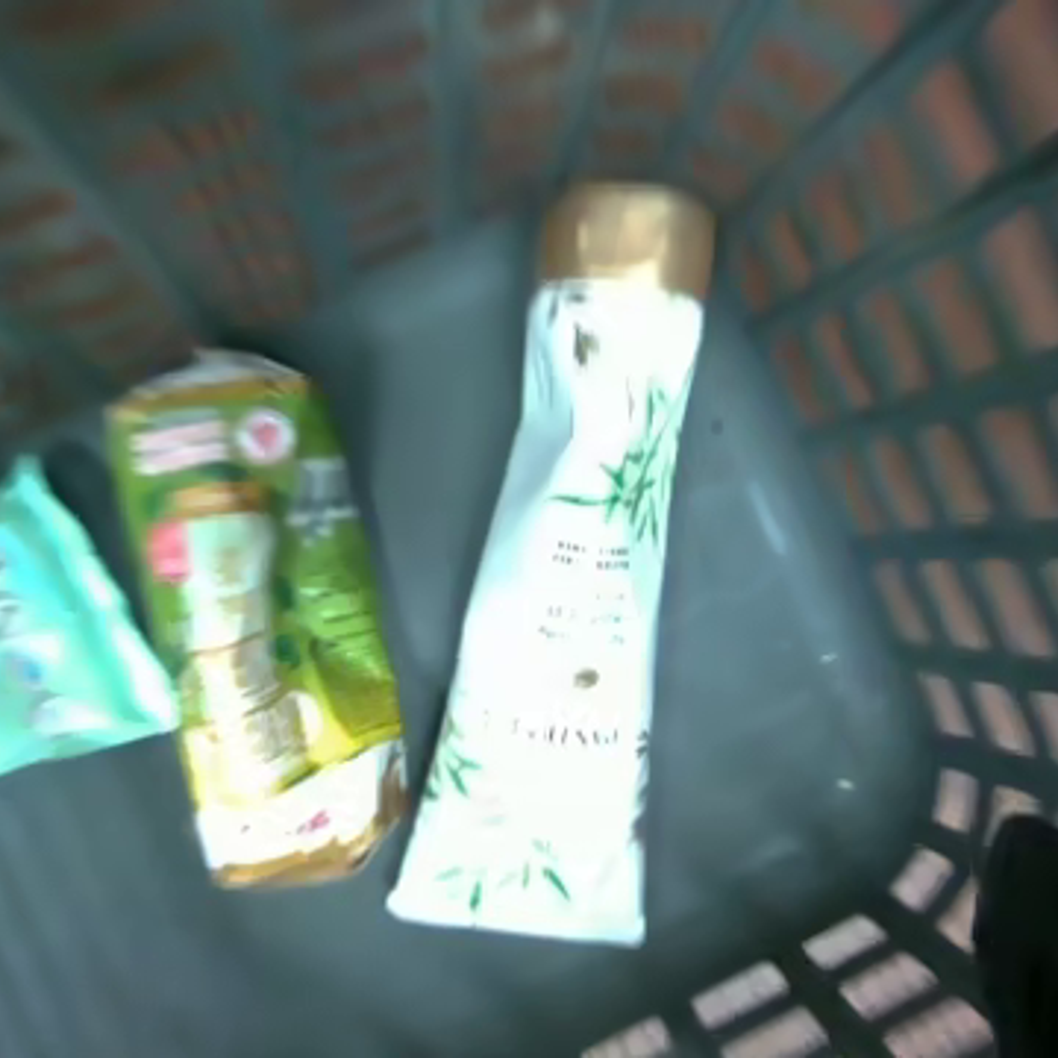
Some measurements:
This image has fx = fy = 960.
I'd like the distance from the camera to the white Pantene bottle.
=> approx. 274 mm
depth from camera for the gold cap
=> approx. 255 mm
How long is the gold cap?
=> approx. 47 mm
